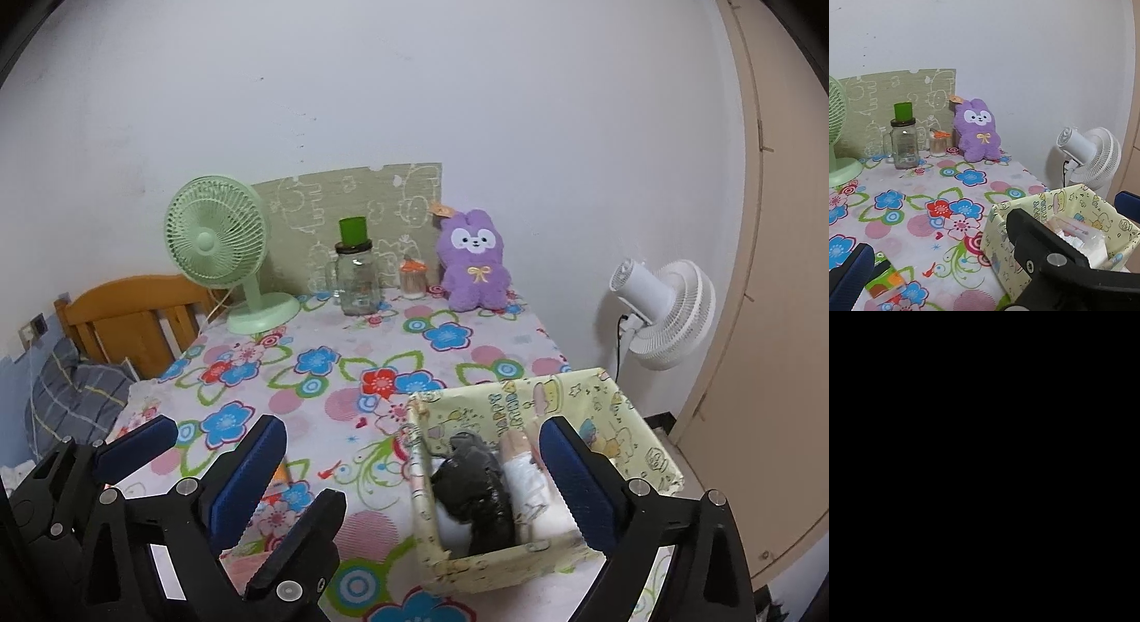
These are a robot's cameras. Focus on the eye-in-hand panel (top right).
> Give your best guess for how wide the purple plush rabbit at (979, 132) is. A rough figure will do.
Approximately 14 cm.
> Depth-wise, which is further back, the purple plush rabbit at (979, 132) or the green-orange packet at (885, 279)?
The purple plush rabbit.
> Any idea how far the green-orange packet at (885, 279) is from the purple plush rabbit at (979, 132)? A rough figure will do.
Approximately 49 cm.
